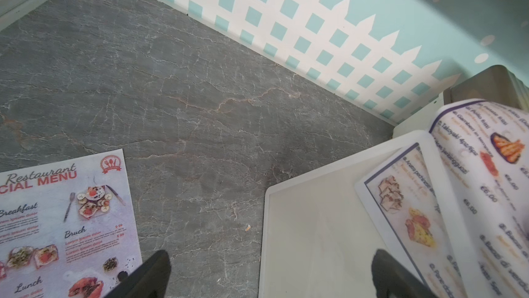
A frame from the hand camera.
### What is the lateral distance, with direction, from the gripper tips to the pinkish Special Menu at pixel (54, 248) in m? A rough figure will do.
left: 0.21 meters

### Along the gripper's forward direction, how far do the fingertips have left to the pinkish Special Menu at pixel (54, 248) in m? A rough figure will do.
0.08 meters

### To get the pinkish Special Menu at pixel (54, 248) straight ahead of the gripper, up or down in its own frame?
down

